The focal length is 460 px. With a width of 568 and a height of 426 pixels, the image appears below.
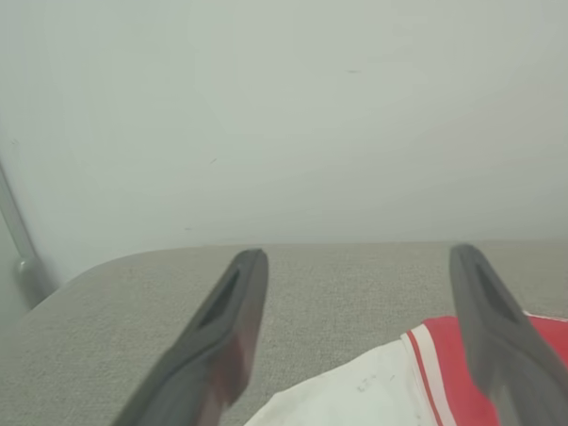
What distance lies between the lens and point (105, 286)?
0.50 m

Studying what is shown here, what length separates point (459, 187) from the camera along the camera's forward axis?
623 mm

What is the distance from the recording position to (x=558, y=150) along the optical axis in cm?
57.0

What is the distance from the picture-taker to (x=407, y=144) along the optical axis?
24.44 inches

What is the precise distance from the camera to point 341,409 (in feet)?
0.91

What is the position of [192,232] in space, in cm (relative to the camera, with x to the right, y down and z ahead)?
(-13.7, 3.1, 75.9)

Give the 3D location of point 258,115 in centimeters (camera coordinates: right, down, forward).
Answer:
(-3.2, -13.3, 65.8)

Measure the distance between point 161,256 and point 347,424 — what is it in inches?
13.29

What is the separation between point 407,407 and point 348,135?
436 millimetres

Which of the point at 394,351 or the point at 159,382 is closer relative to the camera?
the point at 159,382

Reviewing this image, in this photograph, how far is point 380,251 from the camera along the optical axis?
0.47m

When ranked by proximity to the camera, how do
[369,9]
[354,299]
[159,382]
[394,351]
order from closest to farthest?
[159,382], [394,351], [354,299], [369,9]

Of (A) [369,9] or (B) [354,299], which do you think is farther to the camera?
(A) [369,9]

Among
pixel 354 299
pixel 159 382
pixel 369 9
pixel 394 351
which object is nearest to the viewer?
pixel 159 382

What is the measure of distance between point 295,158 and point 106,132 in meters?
0.27

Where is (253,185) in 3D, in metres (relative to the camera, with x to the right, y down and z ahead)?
(-0.042, -0.040, 0.701)

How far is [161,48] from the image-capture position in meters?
0.65

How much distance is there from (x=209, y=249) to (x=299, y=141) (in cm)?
20.4

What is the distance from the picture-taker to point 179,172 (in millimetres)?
722

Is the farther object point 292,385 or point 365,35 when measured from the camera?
point 365,35

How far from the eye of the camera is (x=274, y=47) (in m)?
0.62

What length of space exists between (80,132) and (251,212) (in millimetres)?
265

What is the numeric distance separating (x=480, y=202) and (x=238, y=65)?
1.244 ft
